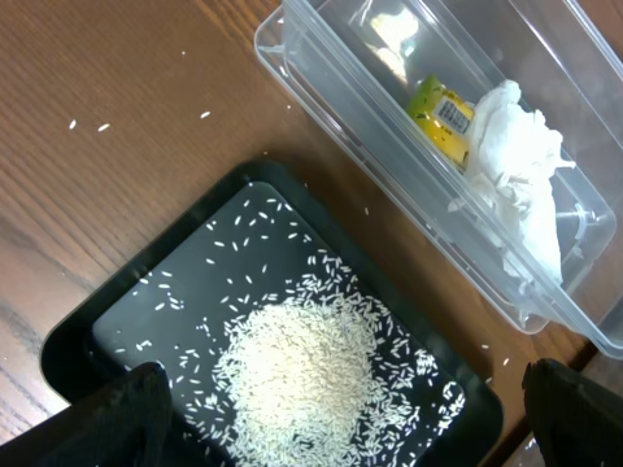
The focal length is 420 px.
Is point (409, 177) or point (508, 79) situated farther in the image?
point (508, 79)

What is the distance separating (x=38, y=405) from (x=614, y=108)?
0.435 meters

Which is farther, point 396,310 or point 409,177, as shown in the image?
point 396,310

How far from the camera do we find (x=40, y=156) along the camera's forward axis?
288mm

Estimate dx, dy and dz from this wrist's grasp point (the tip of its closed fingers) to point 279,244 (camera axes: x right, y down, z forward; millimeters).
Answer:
(-29, -26, 217)

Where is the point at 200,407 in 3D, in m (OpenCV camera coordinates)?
(-0.078, 0.123, 0.303)

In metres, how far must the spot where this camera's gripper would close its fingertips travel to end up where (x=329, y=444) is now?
0.256

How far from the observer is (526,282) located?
0.279 meters

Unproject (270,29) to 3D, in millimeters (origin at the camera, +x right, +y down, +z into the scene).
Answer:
(-29, -149, 310)

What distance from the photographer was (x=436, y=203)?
296 millimetres

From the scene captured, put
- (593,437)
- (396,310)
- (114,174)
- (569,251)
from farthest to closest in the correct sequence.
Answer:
(569,251) → (396,310) → (114,174) → (593,437)

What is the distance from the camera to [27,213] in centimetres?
28.7

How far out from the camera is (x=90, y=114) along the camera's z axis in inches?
11.53

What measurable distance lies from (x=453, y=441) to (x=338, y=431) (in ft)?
0.318

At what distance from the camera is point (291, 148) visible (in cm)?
31.6

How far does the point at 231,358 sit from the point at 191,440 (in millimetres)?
63

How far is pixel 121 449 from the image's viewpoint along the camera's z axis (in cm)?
8.1

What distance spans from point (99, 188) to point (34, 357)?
4.64 inches

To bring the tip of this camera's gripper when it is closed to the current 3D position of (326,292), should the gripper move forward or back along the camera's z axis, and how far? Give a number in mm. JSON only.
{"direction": "forward", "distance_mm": 223}

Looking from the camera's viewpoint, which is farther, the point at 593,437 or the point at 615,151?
the point at 615,151

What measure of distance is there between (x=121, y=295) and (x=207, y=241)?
0.065 metres

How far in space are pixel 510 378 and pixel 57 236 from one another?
1.188 feet

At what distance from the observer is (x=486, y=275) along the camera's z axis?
1.094 ft

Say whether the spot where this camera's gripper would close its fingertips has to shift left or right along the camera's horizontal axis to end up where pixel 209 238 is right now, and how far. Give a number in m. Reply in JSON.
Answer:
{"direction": "left", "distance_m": 0.078}

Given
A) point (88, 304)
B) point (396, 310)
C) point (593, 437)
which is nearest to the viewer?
point (593, 437)

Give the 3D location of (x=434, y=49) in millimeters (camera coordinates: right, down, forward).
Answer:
(99, -148, 333)

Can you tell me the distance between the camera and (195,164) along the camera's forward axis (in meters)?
0.304
